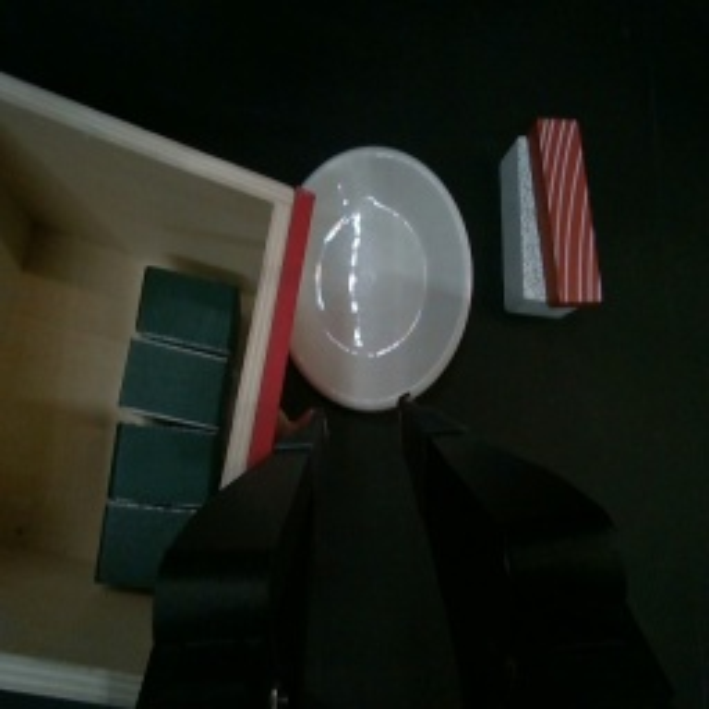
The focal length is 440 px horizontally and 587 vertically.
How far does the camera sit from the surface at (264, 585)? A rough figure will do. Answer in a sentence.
The distance from the camera to the surface at (264, 585) comes out to 3 in.
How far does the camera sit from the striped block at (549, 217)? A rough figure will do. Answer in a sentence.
The distance from the camera to the striped block at (549, 217) comes out to 9 in.
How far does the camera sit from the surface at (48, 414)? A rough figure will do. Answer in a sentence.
The distance from the camera to the surface at (48, 414) comes out to 8 in.
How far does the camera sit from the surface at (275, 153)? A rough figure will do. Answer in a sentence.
The distance from the camera to the surface at (275, 153) comes out to 9 in.
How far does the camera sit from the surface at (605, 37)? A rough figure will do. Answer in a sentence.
The distance from the camera to the surface at (605, 37) comes out to 11 in.
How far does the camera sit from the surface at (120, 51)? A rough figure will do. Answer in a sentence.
The distance from the camera to the surface at (120, 51) comes out to 9 in.
